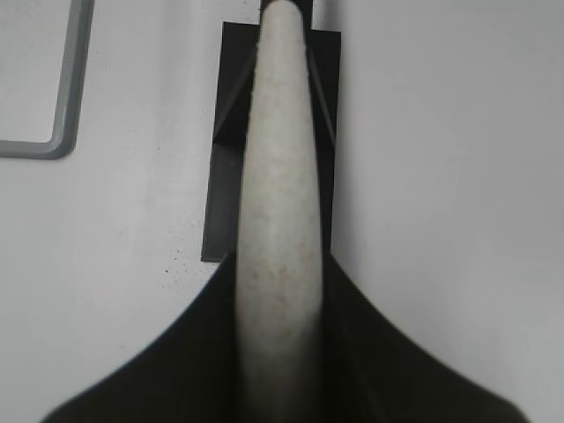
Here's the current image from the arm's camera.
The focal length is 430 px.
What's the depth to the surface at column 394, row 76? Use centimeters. 28.8
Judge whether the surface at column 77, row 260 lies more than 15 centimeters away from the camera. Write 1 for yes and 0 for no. 1
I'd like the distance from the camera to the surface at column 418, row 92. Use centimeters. 28.6
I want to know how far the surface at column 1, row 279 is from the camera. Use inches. 10.2
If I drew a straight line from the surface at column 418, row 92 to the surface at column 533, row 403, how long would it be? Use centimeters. 20.4
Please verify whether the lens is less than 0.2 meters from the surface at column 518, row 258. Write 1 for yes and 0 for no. 0
